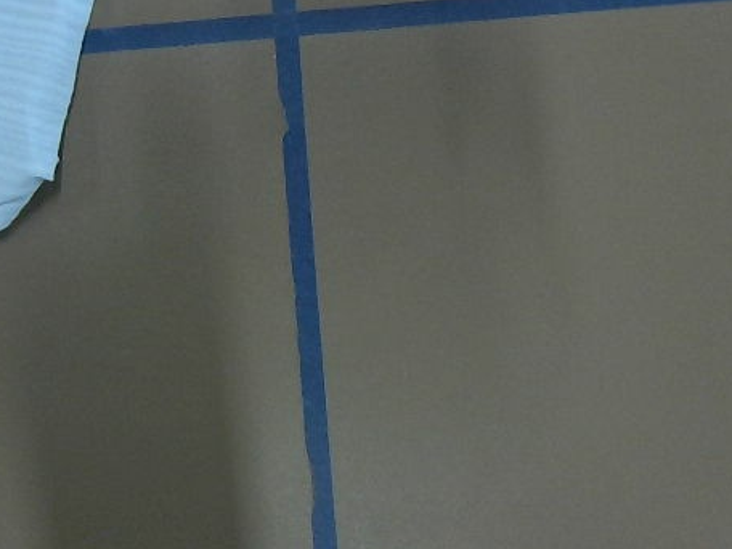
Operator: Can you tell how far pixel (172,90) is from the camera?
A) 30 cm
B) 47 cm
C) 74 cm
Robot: A
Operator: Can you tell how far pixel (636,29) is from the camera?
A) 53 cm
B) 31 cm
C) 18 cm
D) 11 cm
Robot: B
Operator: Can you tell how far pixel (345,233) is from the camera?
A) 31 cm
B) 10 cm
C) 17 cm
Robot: A
